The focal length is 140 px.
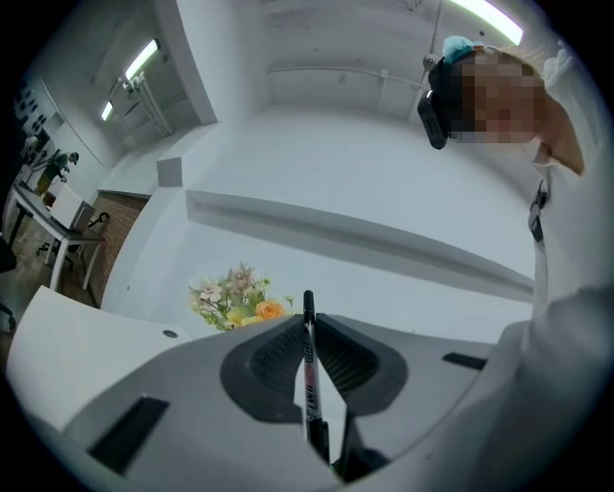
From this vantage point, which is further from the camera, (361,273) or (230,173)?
(230,173)

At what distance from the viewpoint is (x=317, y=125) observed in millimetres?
1037

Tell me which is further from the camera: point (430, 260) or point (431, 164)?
point (431, 164)

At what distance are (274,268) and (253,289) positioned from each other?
0.448 m

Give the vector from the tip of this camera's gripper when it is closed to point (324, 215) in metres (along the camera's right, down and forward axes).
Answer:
(0.069, -0.194, 0.566)

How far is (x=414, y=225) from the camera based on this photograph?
59.0 centimetres

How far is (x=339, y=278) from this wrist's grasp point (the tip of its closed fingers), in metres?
0.584

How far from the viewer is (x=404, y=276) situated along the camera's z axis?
64.8 centimetres

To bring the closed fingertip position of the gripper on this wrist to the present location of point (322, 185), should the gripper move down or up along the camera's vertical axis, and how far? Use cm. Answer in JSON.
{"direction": "up", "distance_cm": 35.8}

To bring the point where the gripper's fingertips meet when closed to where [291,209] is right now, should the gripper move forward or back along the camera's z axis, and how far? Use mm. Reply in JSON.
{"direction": "forward", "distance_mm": 601}

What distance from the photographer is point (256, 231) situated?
802 millimetres

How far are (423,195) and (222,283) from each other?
0.988 meters

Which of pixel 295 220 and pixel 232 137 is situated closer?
pixel 295 220

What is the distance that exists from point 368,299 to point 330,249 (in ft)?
1.001

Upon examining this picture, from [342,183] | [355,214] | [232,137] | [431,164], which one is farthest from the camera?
[232,137]

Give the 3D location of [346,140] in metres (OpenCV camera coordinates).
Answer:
(0.280, -0.762, 0.905)

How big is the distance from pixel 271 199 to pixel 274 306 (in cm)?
60.0

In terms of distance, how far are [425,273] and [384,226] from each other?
0.373 meters

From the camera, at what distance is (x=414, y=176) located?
737 mm

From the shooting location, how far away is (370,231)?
2.194ft

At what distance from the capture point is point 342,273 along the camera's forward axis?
677 millimetres

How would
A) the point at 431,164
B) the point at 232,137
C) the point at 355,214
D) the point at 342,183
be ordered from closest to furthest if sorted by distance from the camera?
the point at 355,214
the point at 342,183
the point at 431,164
the point at 232,137

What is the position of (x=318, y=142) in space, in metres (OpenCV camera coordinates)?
(0.075, -0.727, 0.899)

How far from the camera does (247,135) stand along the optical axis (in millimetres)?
1036

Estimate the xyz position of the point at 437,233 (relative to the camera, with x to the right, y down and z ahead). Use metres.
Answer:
(0.631, -0.060, 0.567)

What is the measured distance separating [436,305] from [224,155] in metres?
1.695

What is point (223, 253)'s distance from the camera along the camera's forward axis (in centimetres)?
75.2
